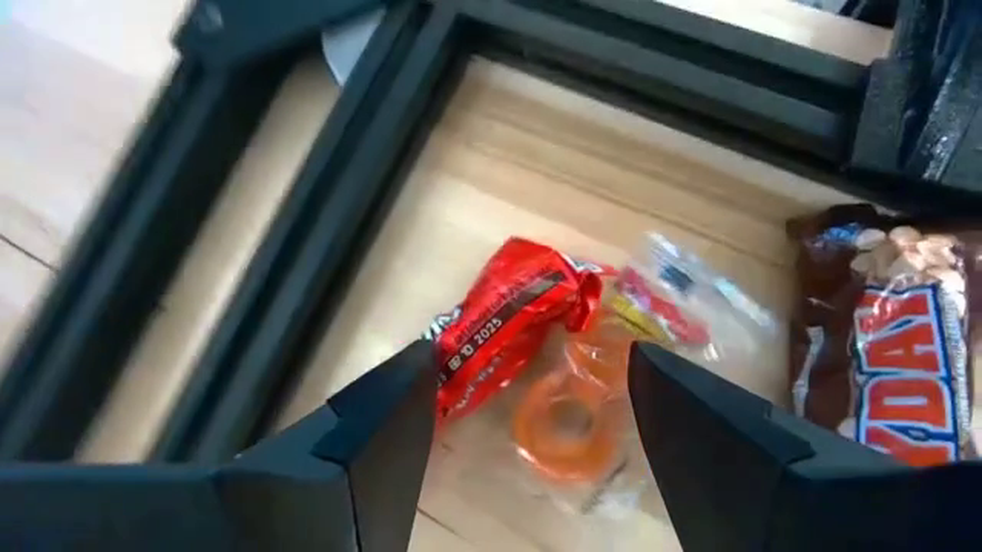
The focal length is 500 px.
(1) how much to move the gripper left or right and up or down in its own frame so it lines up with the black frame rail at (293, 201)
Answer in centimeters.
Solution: Move the gripper 6.2 centimeters left and 3.1 centimeters up.
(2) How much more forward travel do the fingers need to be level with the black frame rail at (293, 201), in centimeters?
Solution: Estimated 3.0 centimeters.
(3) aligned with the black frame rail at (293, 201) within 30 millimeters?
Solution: No
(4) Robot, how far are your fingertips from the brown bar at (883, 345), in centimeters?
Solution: 7.0 centimeters.
